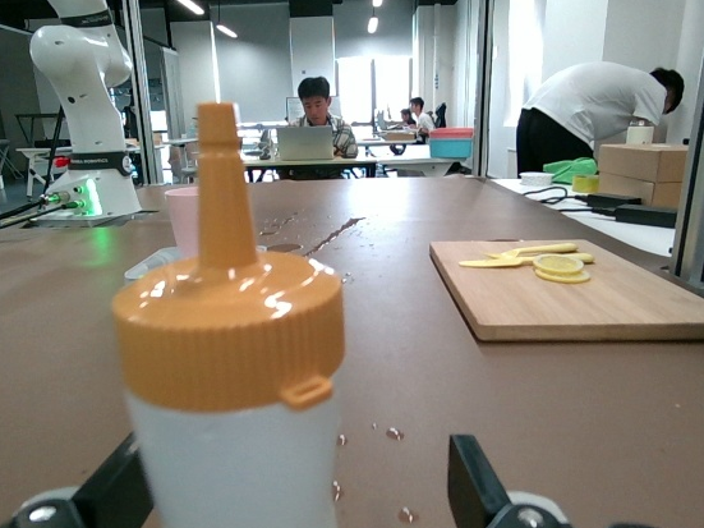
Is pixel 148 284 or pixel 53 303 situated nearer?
pixel 148 284

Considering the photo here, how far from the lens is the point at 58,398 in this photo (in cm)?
36.7

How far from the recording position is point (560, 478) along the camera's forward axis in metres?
0.28

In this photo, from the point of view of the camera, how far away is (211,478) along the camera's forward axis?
9.4 cm

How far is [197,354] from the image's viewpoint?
8.6 centimetres

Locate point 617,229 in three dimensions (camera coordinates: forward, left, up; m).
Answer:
(0.928, -0.495, 0.064)

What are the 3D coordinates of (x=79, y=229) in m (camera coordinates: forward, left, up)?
(0.996, 0.559, 0.071)

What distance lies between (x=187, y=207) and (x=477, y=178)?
4.426ft

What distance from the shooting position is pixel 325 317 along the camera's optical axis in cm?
9.4

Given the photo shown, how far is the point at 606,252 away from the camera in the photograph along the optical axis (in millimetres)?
686

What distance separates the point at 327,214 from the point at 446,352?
0.71 metres

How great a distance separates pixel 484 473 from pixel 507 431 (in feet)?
0.71

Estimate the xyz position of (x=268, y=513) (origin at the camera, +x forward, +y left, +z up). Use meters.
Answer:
(0.098, 0.017, -0.050)

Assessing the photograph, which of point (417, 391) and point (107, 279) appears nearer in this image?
point (417, 391)

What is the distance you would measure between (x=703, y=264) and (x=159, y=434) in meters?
0.66

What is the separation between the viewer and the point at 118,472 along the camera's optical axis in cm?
12.2

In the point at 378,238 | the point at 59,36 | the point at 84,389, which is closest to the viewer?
the point at 84,389

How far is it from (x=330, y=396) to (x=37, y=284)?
0.68m

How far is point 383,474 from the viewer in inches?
11.11

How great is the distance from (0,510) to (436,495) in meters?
0.23

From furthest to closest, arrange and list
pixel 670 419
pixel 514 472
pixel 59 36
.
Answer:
pixel 59 36, pixel 670 419, pixel 514 472

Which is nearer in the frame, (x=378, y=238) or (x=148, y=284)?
(x=148, y=284)

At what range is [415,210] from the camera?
3.730ft
